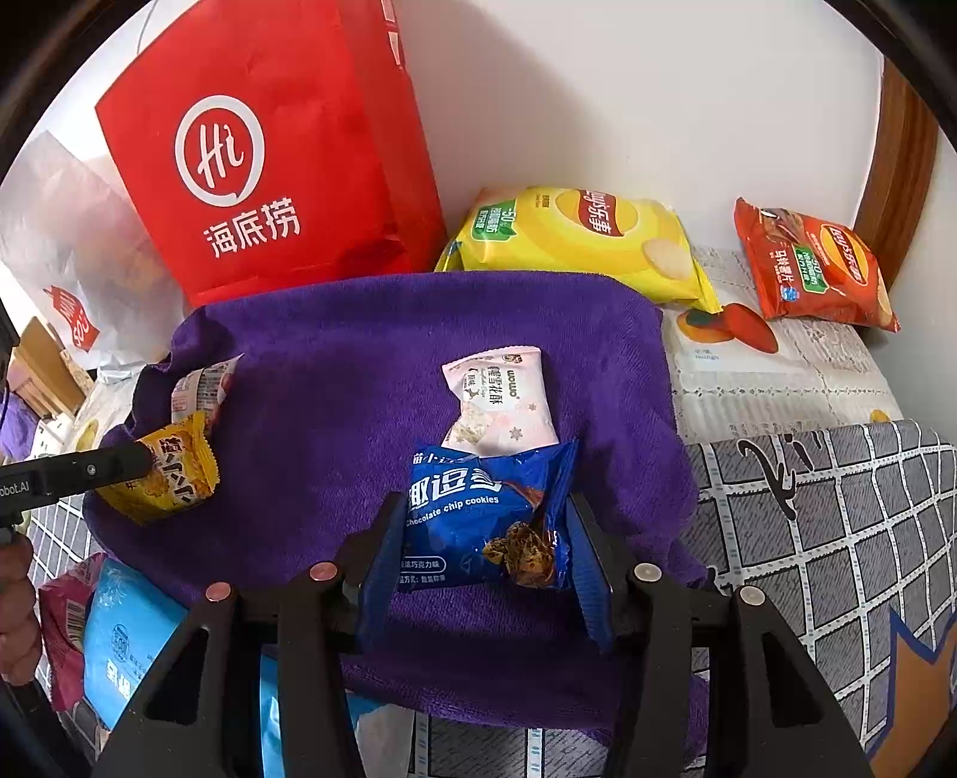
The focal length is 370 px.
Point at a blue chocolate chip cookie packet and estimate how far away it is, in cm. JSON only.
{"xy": [483, 519], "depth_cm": 10.4}
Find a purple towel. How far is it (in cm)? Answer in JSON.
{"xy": [337, 392], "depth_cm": 20.1}
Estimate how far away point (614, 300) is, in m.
0.18
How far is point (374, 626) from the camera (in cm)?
7.1
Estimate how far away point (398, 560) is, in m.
0.10
